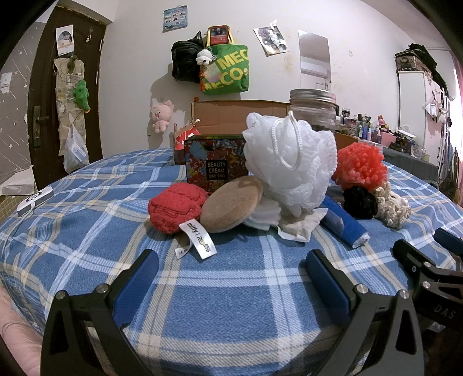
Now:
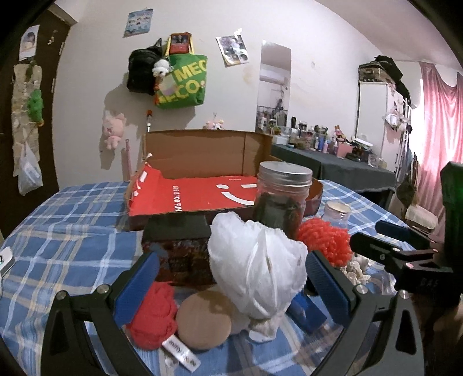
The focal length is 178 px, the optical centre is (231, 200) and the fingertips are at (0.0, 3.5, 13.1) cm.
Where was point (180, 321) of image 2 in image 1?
[205, 207]
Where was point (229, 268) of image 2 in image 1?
[258, 136]
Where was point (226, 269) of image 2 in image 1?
[256, 140]
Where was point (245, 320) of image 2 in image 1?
[274, 208]
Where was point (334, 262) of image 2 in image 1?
[369, 178]
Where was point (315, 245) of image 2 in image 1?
[348, 160]
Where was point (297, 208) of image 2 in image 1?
[325, 122]
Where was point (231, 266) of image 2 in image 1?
[260, 136]
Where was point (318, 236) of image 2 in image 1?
[350, 152]
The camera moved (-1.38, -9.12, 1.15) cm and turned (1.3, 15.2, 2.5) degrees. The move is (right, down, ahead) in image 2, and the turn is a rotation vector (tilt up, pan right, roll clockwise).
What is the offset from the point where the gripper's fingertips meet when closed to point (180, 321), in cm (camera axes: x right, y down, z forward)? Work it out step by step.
In image 1: (205, 207)
Lens distortion: too large to triangulate
Estimated depth ≈ 11.8 cm
Right of the camera ≈ -4.3 cm
Down from the camera ≈ 10.0 cm
Offset = (right, down, depth) − fingertips = (-4.3, 10.0, 11.8) − (0.0, 3.5, 13.1) = (-4.3, 6.5, -1.3) cm
Between the fingers? no
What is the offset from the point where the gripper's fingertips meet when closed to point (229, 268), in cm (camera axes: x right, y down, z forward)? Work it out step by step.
In image 1: (258, 136)
Lens distortion: small
Corrected for the turn = (258, 136) rotated by (-1.3, -15.2, -2.5) degrees = (208, 141)
Parallax in y = 141 − 268 = -127 px
Pixels from centre = 141 − 200 = -59 px
Depth = (focal length × move down − pixels from centre × move ahead) ÷ parallax = (178 × (-9.12) − (-59) × 1.15) ÷ (-127) = (-1623.36 − (-67.85)) ÷ (-127) = -1555.51 ÷ (-127) = 12.2 cm
Right of the camera ≈ -0.2 cm
Down from the camera ≈ 4.9 cm
Offset = (right, down, depth) − fingertips = (-0.2, 4.9, 12.2) − (0.0, 3.5, 13.1) = (-0.2, 1.4, -0.9) cm
Between the fingers? maybe
